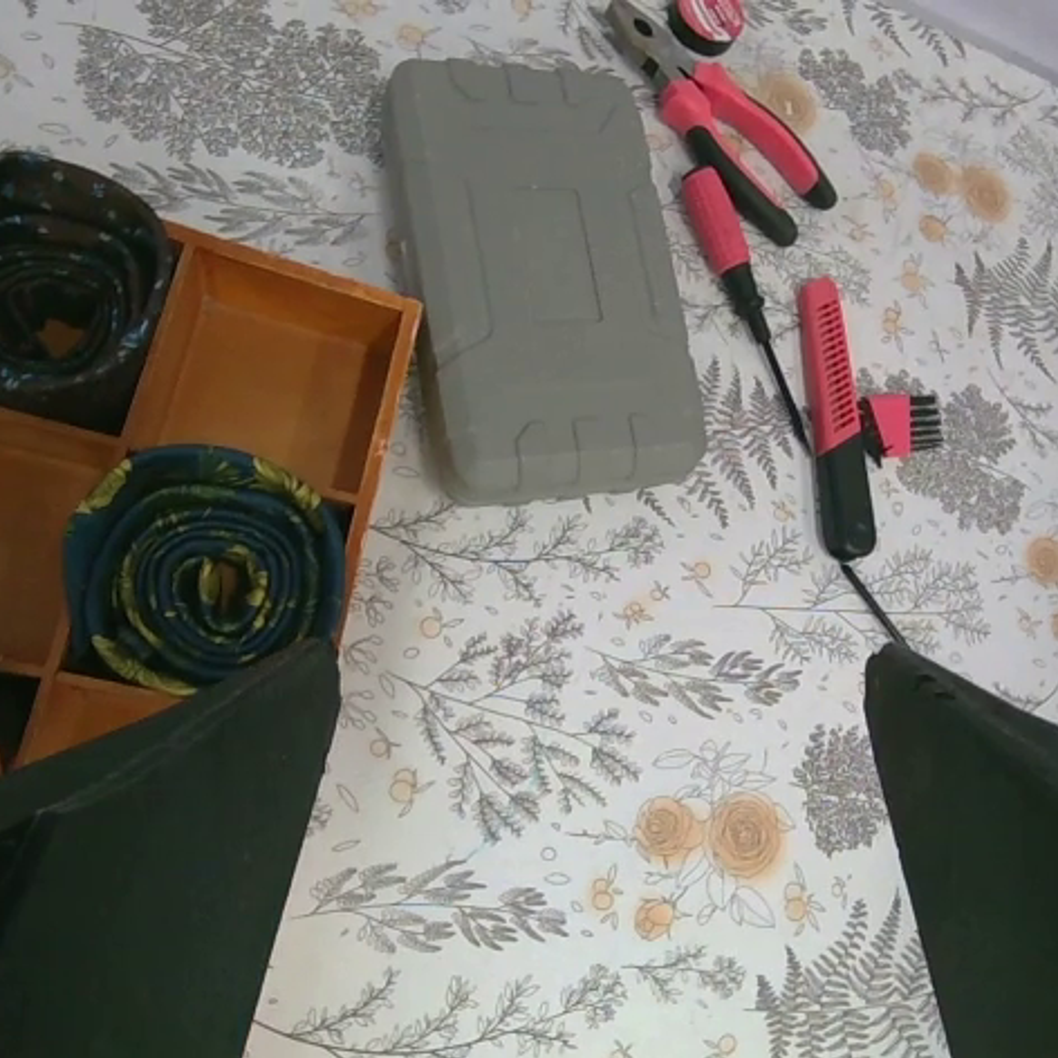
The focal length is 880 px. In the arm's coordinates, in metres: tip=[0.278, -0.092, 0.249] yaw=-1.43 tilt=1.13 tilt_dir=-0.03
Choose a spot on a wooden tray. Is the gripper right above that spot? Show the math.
Wooden tray: at (234, 370)
Spot straight below the gripper: (408, 712)
Error right in the image ≈ -0.080 m
Error up in the image ≈ 0.141 m
Image right, in the arm's axes = (cos(yaw), sin(yaw)) = (cos(-1.43), sin(-1.43)) = (0.140, -0.990)
Image up, in the arm's axes = (-sin(yaw), cos(yaw)) = (0.990, 0.140)
Move = error right × image right + error up × image up = -0.080 × (0.140, -0.990) + 0.141 × (0.990, 0.140) = (0.128, 0.099) m
Goal = tip + move = (0.278, -0.092) + (0.128, 0.099) = (0.406, 0.007) m
Length of the move = √(0.128² + 0.099²) = 0.162 m
Lined up (within 0.02 m)? 0.162 ≥ 0.02, so no
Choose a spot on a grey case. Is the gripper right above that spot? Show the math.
Grey case: at (545, 276)
Spot straight below the gripper: (408, 712)
Error right in the image ≈ 0.042 m
Error up in the image ≈ 0.184 m
Image right, in the arm's axes = (cos(yaw), sin(yaw)) = (cos(-1.43), sin(-1.43)) = (0.140, -0.990)
Image up, in the arm's axes = (-sin(yaw), cos(yaw)) = (0.990, 0.140)
Move = error right × image right + error up × image up = 0.042 × (0.140, -0.990) + 0.184 × (0.990, 0.140) = (0.188, -0.016) m
Goal = tip + move = (0.278, -0.092) + (0.188, -0.016) = (0.466, -0.108) m
Length of the move = √(0.188² + (-0.016)²) = 0.189 m
Lined up (within 0.02 m)? 0.189 ≥ 0.02, so no
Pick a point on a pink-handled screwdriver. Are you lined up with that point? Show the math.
Pink-handled screwdriver: at (720, 234)
Spot straight below the gripper: (408, 712)
Error right in the image ≈ 0.143 m
Error up in the image ≈ 0.245 m
Image right, in the arm's axes = (cos(yaw), sin(yaw)) = (cos(-1.43), sin(-1.43)) = (0.140, -0.990)
Image up, in the arm's axes = (-sin(yaw), cos(yaw)) = (0.990, 0.140)
Move = error right × image right + error up × image up = 0.143 × (0.140, -0.990) + 0.245 × (0.990, 0.140) = (0.263, -0.107) m
Goal = tip + move = (0.278, -0.092) + (0.263, -0.107) = (0.541, -0.199) m
Length of the move = √(0.263² + (-0.107)²) = 0.284 m
Lined up (within 0.02 m)? 0.284 ≥ 0.02, so no
